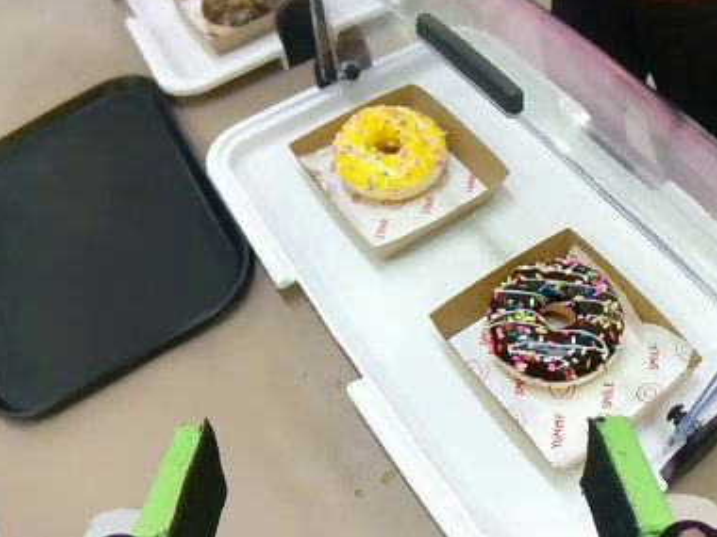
### the depth at point (165, 372)? Tell me briefly.
It's about 49.8 centimetres away.

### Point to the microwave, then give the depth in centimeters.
The camera can't see the microwave from here.

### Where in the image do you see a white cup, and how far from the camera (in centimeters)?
I can't tell, because I don't see any white cup.

